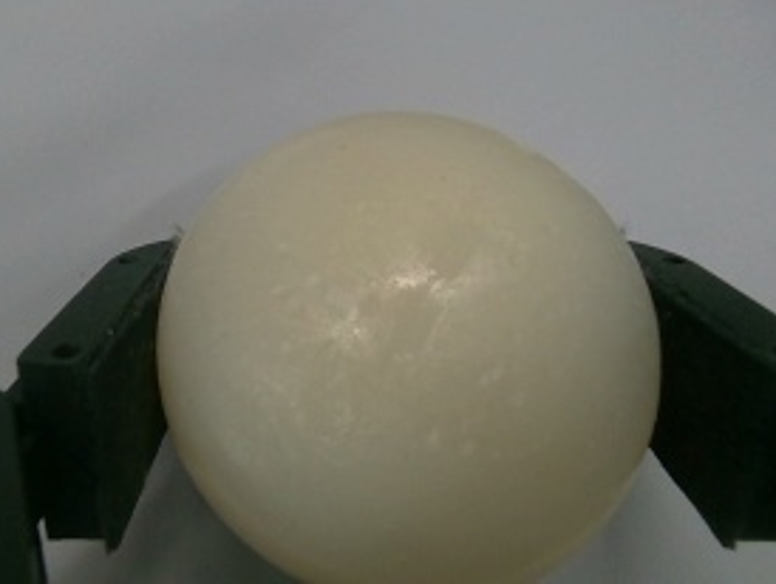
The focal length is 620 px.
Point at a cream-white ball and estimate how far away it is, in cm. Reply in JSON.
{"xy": [412, 335], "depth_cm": 6.7}
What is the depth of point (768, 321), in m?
0.072
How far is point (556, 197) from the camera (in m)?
0.078
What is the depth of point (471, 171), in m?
0.077
